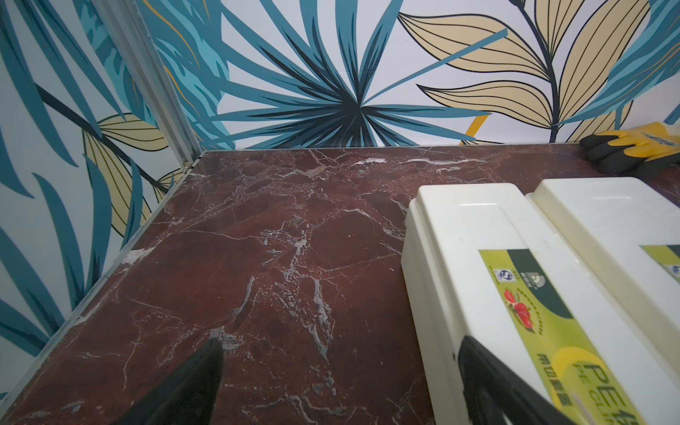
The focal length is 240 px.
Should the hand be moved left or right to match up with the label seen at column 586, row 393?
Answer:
right
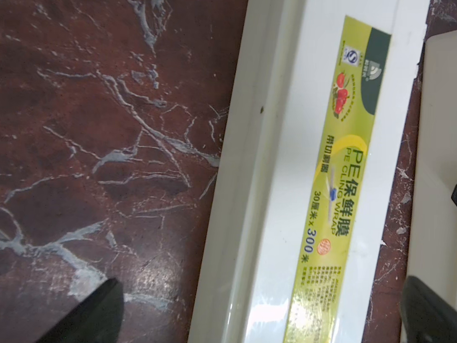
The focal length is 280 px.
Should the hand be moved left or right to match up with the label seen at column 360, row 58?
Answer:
right
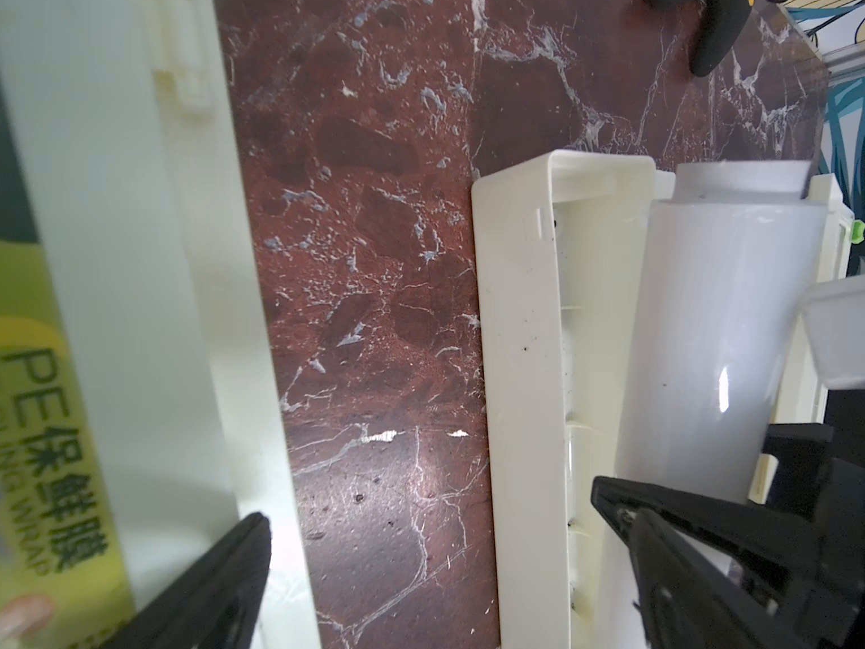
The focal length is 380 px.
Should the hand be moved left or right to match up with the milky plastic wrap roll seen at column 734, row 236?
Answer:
right
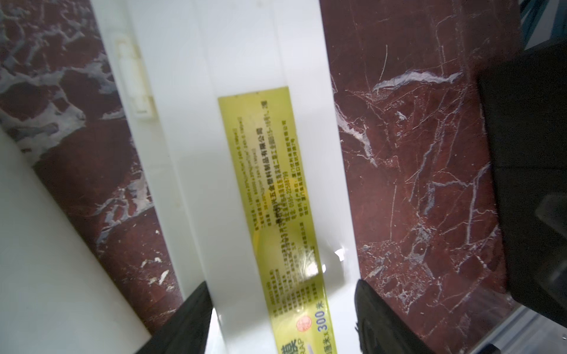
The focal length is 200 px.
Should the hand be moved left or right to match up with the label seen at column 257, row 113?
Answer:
left
